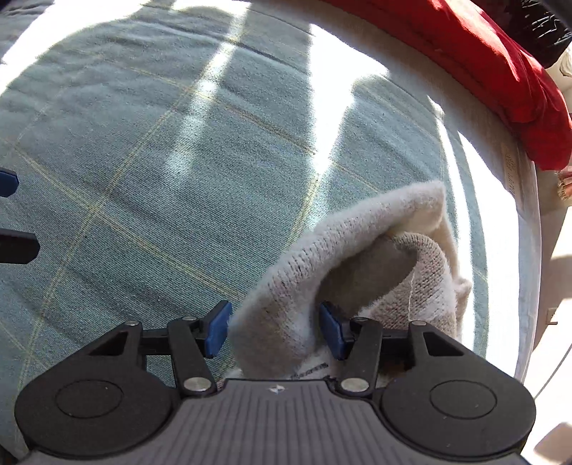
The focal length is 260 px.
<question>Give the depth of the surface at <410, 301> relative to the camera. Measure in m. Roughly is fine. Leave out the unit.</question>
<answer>0.11</answer>
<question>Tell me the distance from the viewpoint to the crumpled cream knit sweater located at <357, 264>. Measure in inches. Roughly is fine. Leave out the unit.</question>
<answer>5</answer>
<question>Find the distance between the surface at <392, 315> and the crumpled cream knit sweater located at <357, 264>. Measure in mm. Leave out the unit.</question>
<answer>35</answer>
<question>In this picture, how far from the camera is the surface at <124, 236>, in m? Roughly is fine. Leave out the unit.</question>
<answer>0.19</answer>
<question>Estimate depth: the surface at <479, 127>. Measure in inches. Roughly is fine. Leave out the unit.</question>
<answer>15</answer>
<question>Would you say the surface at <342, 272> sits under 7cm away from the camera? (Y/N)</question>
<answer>N</answer>
